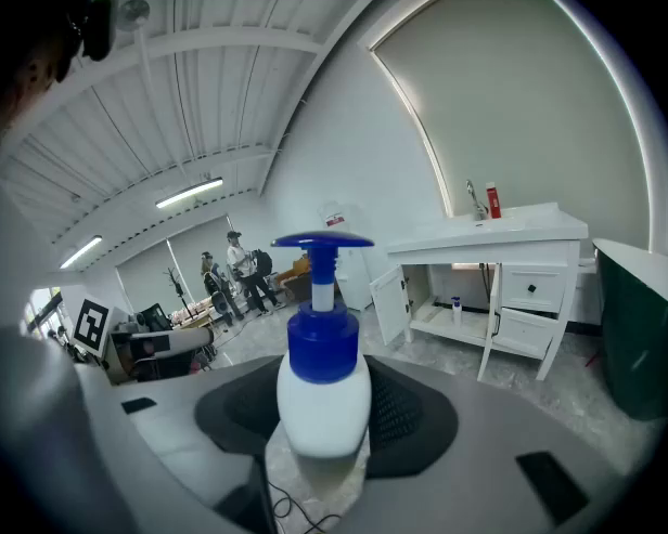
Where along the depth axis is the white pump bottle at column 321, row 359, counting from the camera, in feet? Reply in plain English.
Its depth is about 0.2 feet.

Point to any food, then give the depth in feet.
I don't see any food in this image.

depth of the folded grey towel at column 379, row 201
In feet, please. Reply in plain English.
I don't see a folded grey towel.

